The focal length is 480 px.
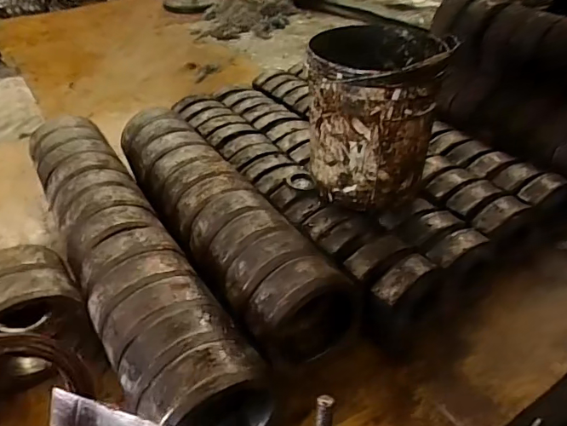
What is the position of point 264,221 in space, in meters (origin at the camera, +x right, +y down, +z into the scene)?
(-0.041, 0.017, 1.039)

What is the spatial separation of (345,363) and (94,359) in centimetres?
53.6

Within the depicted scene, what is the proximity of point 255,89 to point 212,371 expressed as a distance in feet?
3.990

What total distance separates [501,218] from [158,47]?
199.8cm

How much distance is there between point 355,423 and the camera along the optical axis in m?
0.990

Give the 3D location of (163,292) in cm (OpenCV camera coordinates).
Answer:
(-22.1, 14.7, 89.2)

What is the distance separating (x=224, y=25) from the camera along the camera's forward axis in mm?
2732

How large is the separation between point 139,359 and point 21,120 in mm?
1533

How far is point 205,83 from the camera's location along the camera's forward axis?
2.159 metres

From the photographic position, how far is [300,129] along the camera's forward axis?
57.49 inches

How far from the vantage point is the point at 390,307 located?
3.197 feet

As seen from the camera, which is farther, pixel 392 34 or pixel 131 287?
pixel 392 34

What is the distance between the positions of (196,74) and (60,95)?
0.611 metres

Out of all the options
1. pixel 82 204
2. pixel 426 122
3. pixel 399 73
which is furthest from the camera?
pixel 82 204

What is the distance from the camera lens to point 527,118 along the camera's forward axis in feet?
4.455

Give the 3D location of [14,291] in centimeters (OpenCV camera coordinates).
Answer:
(-51.0, 15.0, 91.6)

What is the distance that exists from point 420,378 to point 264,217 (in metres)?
0.473

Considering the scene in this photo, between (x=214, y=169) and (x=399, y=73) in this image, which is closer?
(x=399, y=73)

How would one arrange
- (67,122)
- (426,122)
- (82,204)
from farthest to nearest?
(67,122) > (82,204) > (426,122)

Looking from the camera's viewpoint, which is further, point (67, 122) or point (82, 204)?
point (67, 122)

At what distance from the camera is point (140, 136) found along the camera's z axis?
54.78 inches

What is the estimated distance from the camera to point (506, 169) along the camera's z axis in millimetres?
1238

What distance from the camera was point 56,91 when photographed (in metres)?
2.191
